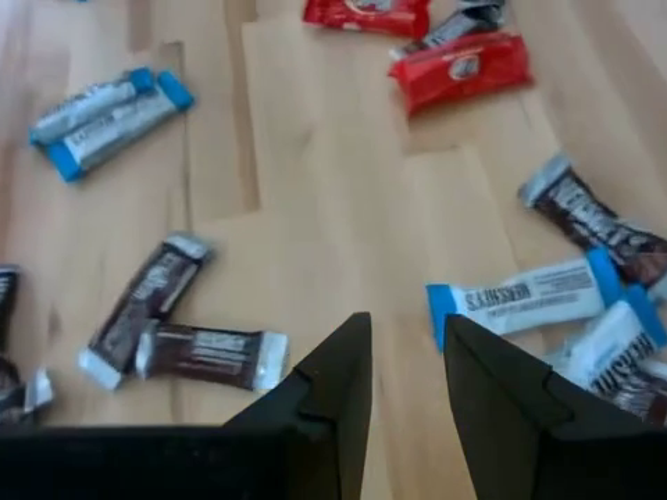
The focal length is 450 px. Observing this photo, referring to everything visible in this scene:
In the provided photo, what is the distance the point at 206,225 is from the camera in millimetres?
274

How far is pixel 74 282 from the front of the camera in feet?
0.906

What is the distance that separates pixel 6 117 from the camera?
339 mm

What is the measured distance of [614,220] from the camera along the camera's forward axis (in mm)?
218

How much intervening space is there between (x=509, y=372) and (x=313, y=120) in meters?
0.245

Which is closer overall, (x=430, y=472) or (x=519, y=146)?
(x=430, y=472)

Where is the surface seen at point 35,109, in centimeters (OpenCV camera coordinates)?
(-21.3, -10.1, 33.8)

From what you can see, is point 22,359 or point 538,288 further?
point 22,359

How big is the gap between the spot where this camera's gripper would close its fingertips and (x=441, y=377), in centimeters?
12.2

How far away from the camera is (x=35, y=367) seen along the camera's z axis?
0.853 ft

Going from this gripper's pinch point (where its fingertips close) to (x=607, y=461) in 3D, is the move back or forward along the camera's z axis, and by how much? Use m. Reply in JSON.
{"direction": "back", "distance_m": 0.064}

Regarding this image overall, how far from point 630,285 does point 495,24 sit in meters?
0.186

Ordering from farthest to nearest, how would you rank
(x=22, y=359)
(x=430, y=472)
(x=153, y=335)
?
(x=22, y=359) → (x=153, y=335) → (x=430, y=472)

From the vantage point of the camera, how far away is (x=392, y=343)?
22.7cm

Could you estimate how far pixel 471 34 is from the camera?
28.2cm

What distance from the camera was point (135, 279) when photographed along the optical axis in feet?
0.851

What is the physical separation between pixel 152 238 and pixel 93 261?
0.037 metres

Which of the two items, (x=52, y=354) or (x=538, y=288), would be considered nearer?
(x=538, y=288)

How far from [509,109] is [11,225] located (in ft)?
1.052

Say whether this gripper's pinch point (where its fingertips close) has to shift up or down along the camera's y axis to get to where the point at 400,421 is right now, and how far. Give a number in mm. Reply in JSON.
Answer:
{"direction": "down", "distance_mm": 62}

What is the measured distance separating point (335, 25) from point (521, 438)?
31.0cm

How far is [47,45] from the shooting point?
0.363 m

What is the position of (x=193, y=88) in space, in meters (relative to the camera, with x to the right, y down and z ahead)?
(-0.096, -0.112, 0.319)

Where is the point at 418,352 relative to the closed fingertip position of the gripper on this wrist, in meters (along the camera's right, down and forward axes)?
(0.025, 0.031, 0.115)

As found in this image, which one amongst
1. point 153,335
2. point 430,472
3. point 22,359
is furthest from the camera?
point 22,359

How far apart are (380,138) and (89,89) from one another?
0.200m

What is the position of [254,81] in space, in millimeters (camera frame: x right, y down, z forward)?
(-53, -115, 311)
